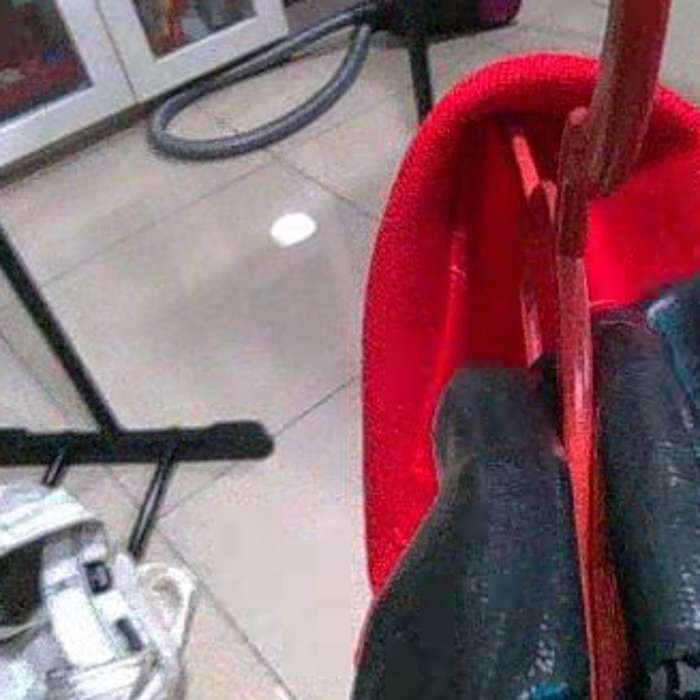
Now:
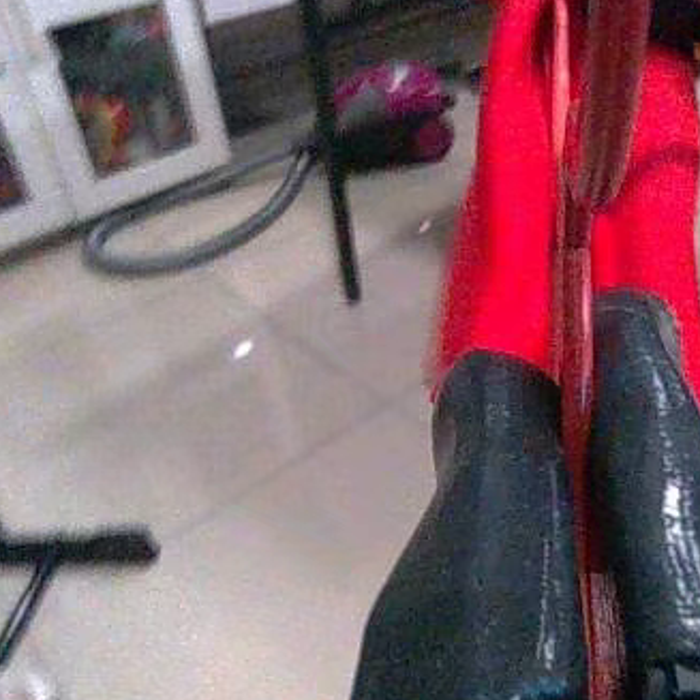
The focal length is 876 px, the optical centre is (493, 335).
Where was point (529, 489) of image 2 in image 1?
on the gripper
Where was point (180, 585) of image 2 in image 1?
[299, 473]
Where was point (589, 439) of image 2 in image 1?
on the gripper
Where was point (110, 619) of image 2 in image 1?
[235, 510]
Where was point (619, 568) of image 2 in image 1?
on the gripper
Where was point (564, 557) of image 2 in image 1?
on the gripper
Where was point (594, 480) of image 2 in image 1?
on the gripper
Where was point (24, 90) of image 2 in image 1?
out of view
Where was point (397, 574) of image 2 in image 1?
on the gripper
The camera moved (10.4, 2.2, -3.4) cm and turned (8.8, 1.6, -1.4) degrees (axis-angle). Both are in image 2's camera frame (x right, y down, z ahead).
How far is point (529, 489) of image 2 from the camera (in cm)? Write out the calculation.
Match in image 1: it moves with the camera, so can't triangulate
Estimated depth ≈ 7.0 cm
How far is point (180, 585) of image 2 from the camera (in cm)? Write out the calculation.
Match in image 1: (299, 473)
Lens distortion: small
Without the rotation = (299, 473) rotated by (-8.8, -1.6, 1.4) degrees = (260, 612)
Disparity in x = 260 - 180 = 80 px
Pixels from centre = 260 - 493 = -233 px
Depth = (focal length * move right - pixels from centre * move ahead) / disparity = (876 * 10.4 - (-233) * (-3.4)) / 80 = (9110.4 - 792.2) / 80 = 8318.2 / 80 = 104.0 cm
